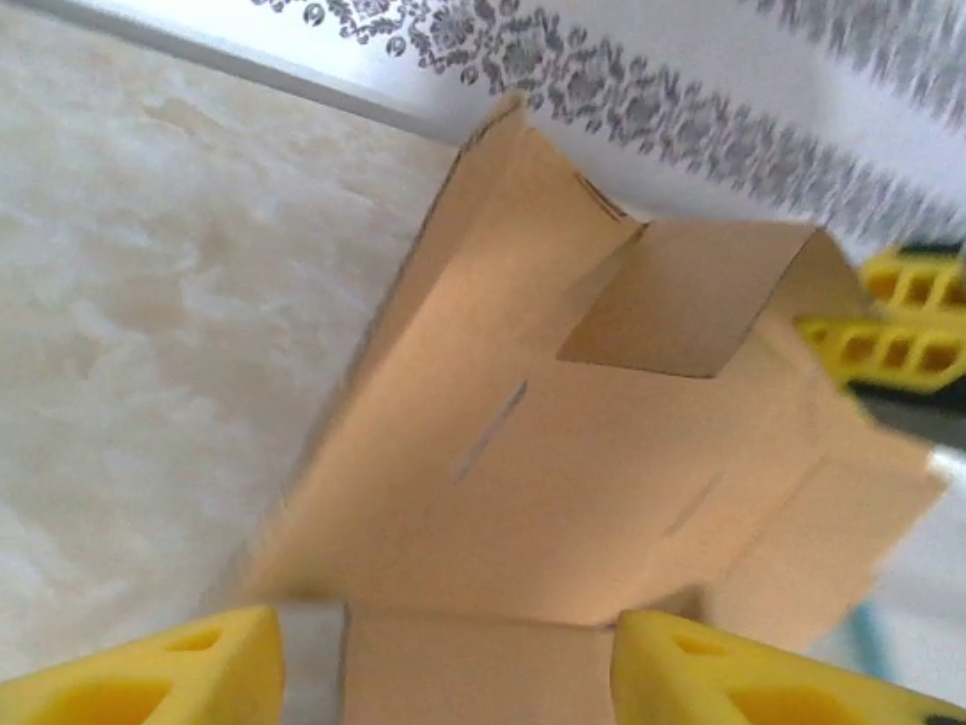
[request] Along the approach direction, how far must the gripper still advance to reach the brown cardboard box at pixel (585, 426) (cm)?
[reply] 15.0
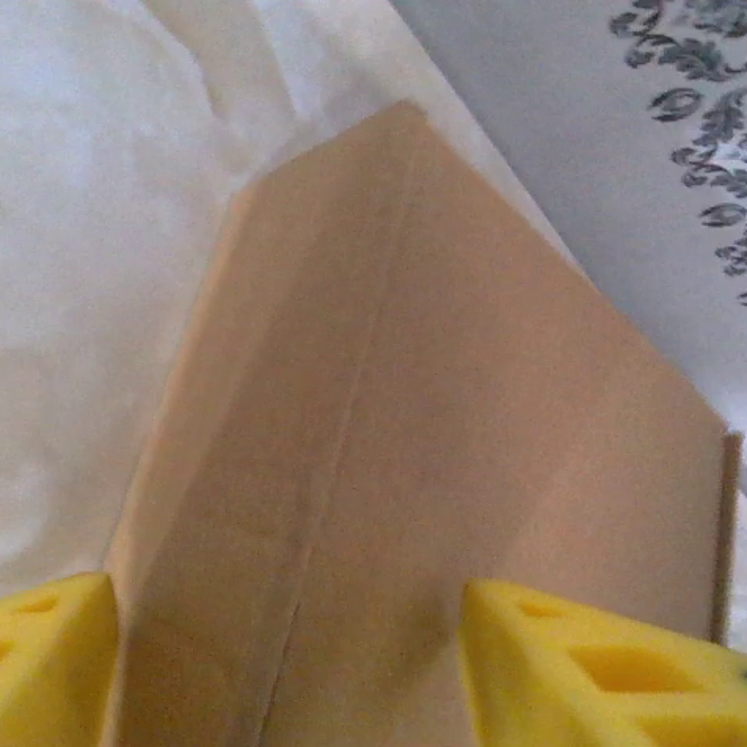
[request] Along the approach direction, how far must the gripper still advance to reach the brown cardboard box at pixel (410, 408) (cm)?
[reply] 1.4
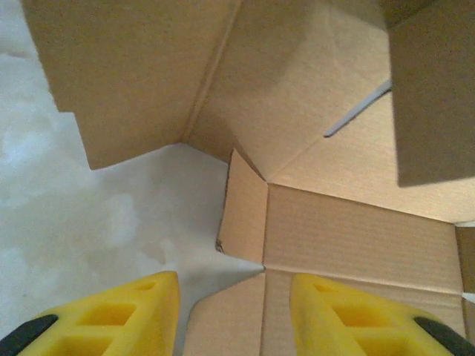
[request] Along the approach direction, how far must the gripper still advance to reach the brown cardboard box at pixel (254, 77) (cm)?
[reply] 4.0
